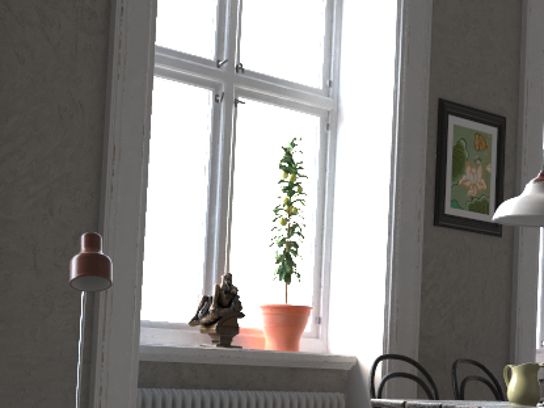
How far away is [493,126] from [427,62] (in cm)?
58

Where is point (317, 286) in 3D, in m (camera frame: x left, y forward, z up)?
(-0.22, 5.56, -0.40)

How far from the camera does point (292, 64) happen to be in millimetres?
10473

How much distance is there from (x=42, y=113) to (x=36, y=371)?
92 centimetres

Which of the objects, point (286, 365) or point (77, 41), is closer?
point (77, 41)

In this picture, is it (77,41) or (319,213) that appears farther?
(319,213)

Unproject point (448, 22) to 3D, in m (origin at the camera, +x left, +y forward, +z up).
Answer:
(-0.86, 5.72, 0.88)

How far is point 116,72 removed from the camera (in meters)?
4.36

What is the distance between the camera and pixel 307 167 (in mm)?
10506

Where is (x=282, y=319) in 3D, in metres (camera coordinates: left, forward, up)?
(-0.05, 5.12, -0.51)

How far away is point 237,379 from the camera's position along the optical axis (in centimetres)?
496

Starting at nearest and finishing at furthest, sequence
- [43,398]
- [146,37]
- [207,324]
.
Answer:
[43,398], [146,37], [207,324]

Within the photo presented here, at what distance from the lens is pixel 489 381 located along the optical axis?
5.76m

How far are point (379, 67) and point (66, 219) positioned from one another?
1929 mm

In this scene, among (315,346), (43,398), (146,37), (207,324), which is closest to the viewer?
(43,398)

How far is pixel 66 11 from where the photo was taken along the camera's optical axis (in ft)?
14.0

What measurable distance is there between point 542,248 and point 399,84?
189cm

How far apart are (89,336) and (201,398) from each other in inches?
27.4

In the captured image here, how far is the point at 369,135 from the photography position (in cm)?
550

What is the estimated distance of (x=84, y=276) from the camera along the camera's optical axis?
2571mm

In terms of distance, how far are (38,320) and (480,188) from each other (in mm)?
2569

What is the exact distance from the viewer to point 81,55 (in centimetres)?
431
